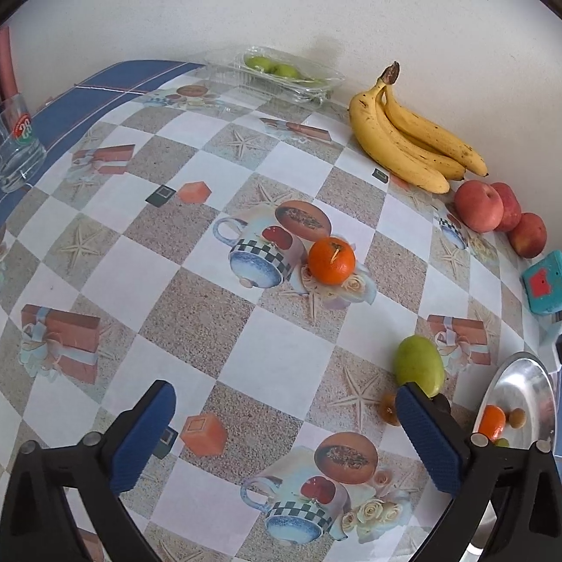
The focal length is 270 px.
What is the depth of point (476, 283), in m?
0.254
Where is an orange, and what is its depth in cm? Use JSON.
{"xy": [332, 256], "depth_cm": 18.7}
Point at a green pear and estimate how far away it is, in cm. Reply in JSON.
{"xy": [419, 363], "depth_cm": 17.0}
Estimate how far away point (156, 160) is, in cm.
22.4
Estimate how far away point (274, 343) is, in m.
0.188
